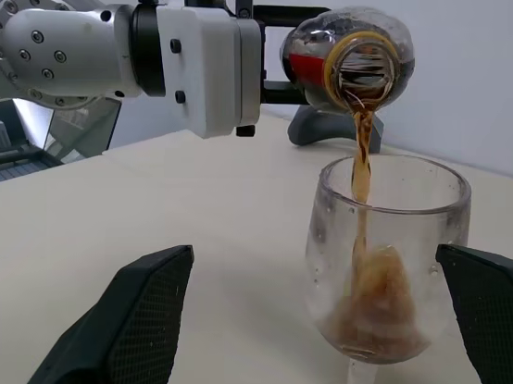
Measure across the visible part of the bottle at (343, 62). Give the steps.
True span ≈ 5.9 cm
Endpoints: (286, 73), (412, 49)
Span in the image = √((412 - 286)² + (73 - 49)²) = 128 px
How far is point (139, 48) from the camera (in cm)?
18.3
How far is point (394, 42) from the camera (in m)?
0.140
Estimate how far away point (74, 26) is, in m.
0.182
